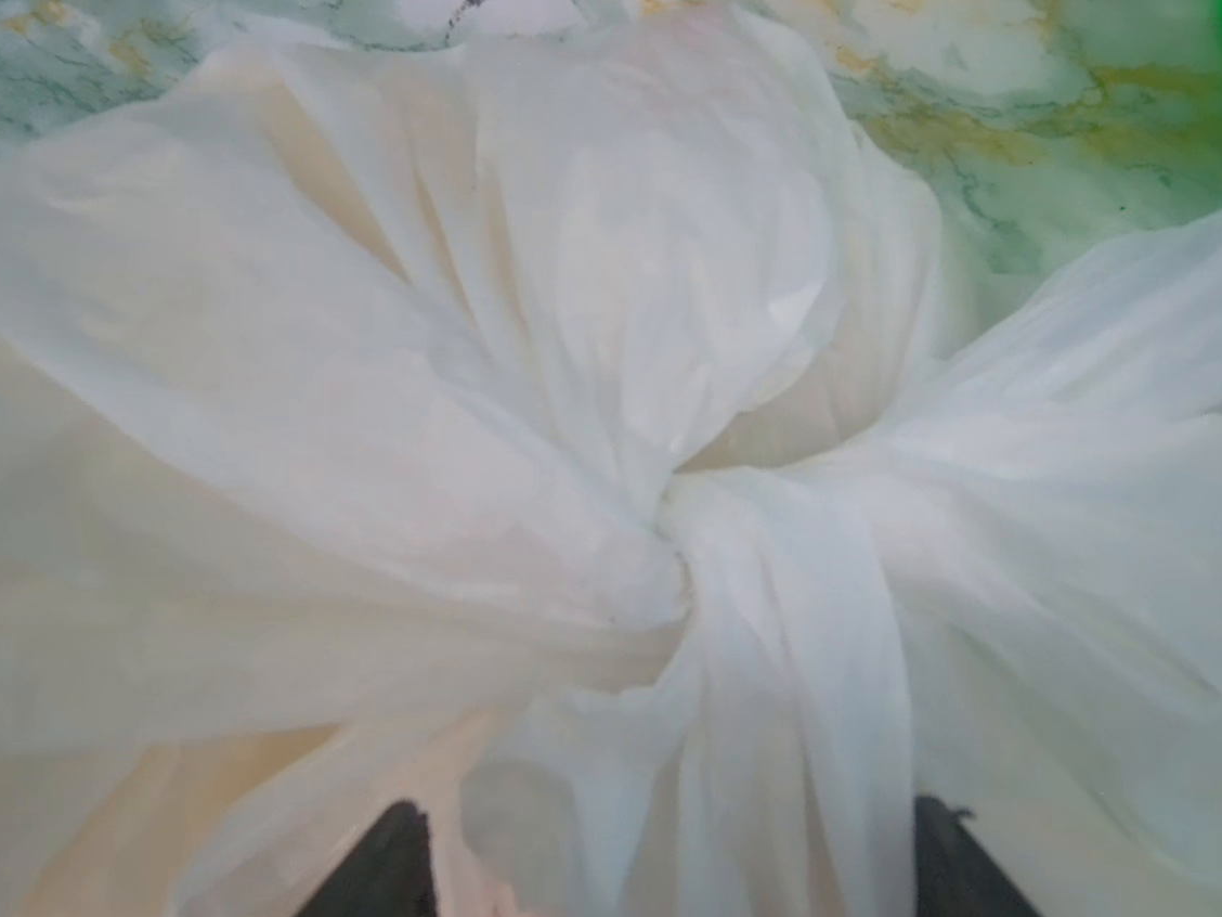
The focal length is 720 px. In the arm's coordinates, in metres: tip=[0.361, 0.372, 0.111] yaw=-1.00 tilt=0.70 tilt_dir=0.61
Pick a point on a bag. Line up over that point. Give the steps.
Bag: pixel (496, 426)
Spot straight below the gripper: (653, 727)
Gap right in the image ≈ -0.020 m
Gap up in the image ≈ 0.051 m
Image right, in the arm's axes = (cos(yaw), sin(yaw)) = (cos(-1.00), sin(-1.00)) = (0.540, -0.841)
Image up, in the arm's axes = (-sin(yaw), cos(yaw)) = (0.841, 0.540)
Move = gap right × image right + gap up × image up = -0.020 × (0.540, -0.841) + 0.051 × (0.841, 0.540) = (0.032, 0.044) m
Goal = tip + move = (0.361, 0.372) + (0.032, 0.044) = (0.393, 0.416) m
Length of the move = √(0.032² + 0.044²) = 0.054 m
Lined up before moving (within 0.02 m)? 0.054 ≥ 0.02, so no
